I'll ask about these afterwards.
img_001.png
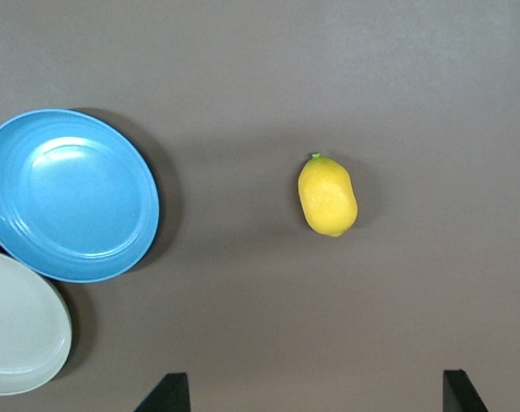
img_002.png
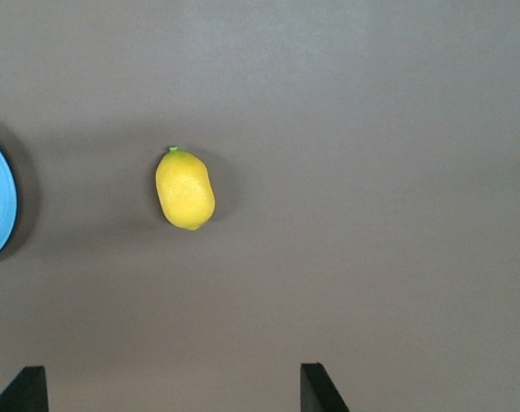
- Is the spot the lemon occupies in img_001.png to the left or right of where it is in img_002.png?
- right
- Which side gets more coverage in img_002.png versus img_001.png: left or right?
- right
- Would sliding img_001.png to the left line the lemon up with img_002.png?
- yes
